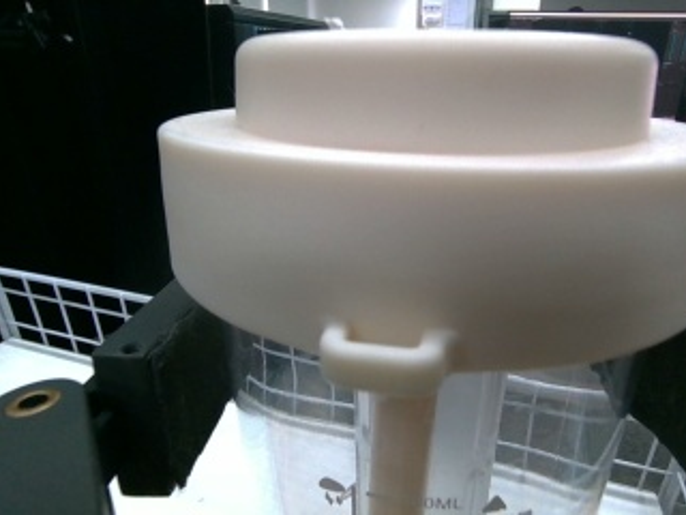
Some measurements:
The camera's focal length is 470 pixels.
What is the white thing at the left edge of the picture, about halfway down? It is a white wire grid, like the side of a wire basket.
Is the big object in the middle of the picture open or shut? It is shut.
Depth order question: does the surface at column 129, row 134 come after the lid at pixel column 455, row 226 going away from the camera? Yes or no? Yes
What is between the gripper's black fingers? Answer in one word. Container
What's the camera's distance to the surface at column 11, row 346? (in meters) The range from the camera to the surface at column 11, row 346 is 0.32 m.
Between the surface at column 194, row 440 and the surface at column 56, row 153, which is nearer the lens? Comparing the surface at column 56, row 153 and the surface at column 194, row 440, the smaller distance from the camera belongs to the surface at column 194, row 440.
